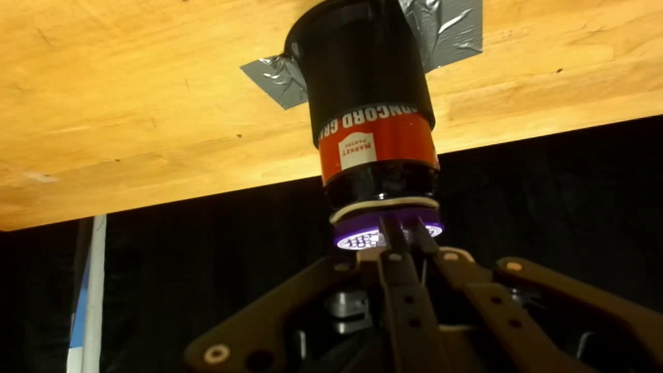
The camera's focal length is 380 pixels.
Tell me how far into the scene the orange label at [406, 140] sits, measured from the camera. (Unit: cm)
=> approximately 21.2 centimetres
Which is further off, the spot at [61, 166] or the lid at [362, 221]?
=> the spot at [61, 166]
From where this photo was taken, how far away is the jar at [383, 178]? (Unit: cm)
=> approximately 20.5 centimetres
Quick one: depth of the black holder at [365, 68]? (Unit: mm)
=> approximately 222 millimetres
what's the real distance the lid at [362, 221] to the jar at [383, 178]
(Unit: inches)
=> approximately 1.0 inches
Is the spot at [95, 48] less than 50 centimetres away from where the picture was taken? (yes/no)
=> yes
